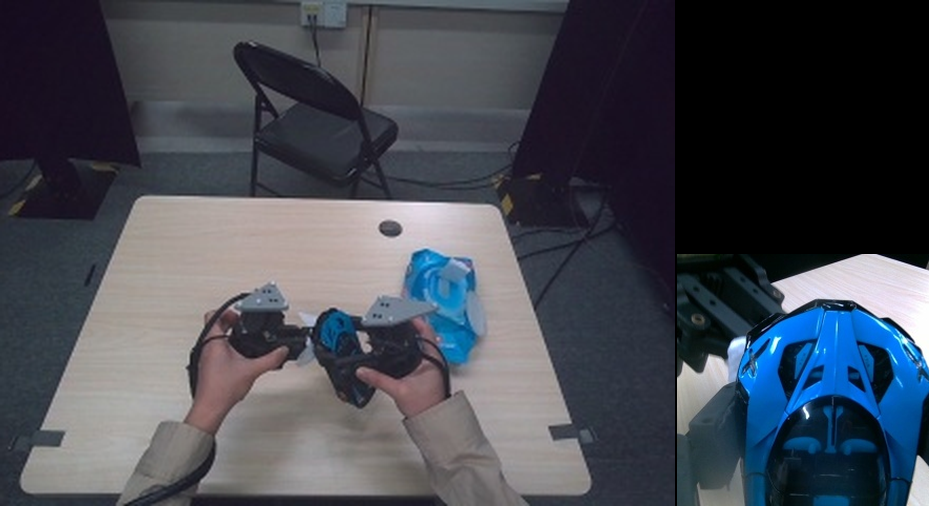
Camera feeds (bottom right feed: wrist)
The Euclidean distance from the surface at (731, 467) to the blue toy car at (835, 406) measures 1.5 inches.
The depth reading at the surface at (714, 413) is 2.7 inches.
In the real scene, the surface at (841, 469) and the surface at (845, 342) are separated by 1.6 inches, point to point.
